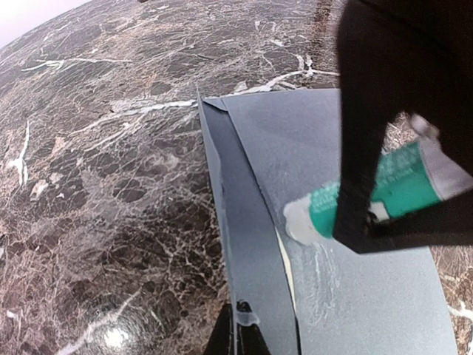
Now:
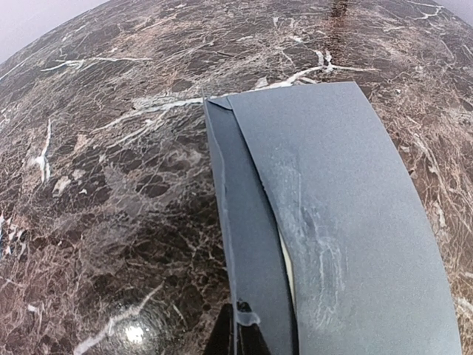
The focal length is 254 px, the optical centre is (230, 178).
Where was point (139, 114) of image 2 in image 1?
[117, 117]
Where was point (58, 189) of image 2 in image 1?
[35, 193]
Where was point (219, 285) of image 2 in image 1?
[196, 291]
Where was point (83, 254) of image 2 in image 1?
[61, 259]
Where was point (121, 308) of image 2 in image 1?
[99, 314]
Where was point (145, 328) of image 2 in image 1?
[123, 334]
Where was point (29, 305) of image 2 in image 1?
[7, 312]
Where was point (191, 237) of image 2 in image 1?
[167, 243]
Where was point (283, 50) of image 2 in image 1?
[263, 54]
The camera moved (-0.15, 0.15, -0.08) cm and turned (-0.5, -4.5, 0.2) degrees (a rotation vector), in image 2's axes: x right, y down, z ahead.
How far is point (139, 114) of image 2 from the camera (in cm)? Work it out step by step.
Same point in image 1: (117, 117)
Lens distortion: too large to triangulate
Estimated depth ≈ 16.7 cm
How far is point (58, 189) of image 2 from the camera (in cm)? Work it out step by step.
Same point in image 1: (35, 193)
Lens distortion: too large to triangulate
Estimated depth ≈ 14.2 cm
